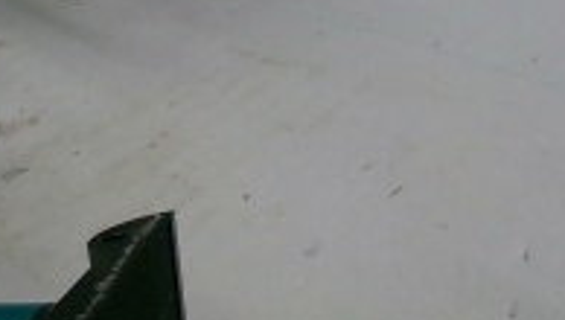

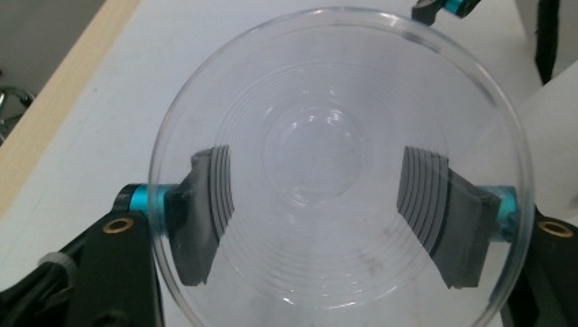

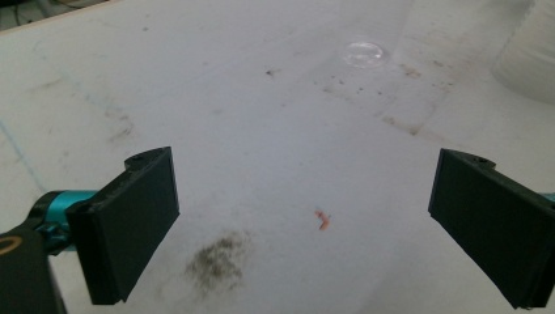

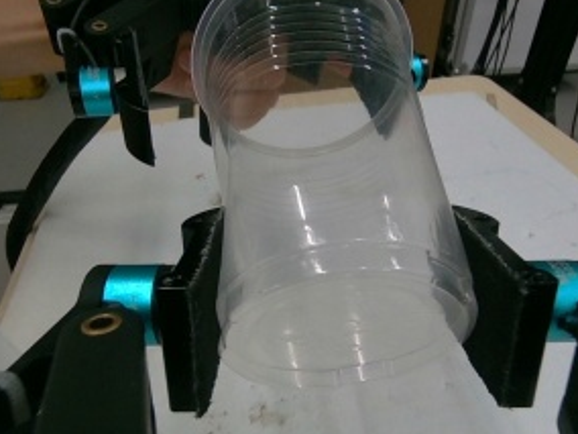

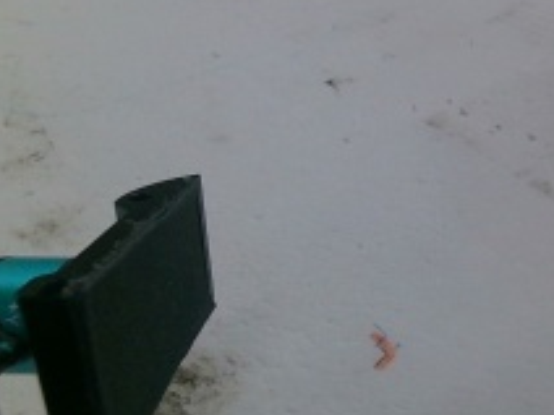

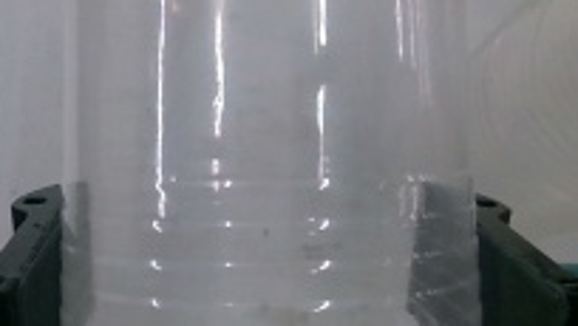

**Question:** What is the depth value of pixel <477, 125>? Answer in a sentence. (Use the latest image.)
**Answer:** It's about 20.3 centimeters away.

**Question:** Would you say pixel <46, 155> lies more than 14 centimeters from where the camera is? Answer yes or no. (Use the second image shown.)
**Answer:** yes

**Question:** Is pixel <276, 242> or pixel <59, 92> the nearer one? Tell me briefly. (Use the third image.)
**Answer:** Pixel <276, 242>, I think.

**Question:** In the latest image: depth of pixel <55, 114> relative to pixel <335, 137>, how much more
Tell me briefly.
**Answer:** 17.0 centimeters more distance.

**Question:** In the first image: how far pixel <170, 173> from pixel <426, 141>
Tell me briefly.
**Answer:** Looks like 8.1 centimeters.

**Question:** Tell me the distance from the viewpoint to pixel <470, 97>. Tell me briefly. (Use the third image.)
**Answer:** Maybe 21.4 centimeters.

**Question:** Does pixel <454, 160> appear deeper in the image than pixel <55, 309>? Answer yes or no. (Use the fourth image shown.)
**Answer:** yes

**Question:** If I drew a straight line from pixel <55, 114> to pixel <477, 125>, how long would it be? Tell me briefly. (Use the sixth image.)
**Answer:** Close to 16.8 centimeters.

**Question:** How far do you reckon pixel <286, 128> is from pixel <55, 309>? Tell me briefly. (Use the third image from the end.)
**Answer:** About 29.9 centimeters, straight-line.

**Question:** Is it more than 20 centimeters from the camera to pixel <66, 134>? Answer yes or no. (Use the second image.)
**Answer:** yes

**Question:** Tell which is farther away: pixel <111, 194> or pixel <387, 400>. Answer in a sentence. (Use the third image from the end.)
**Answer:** Pixel <111, 194> is deeper.

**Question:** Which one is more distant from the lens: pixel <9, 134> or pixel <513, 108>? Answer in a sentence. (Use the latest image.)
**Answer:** Pixel <9, 134>, it's more distant.

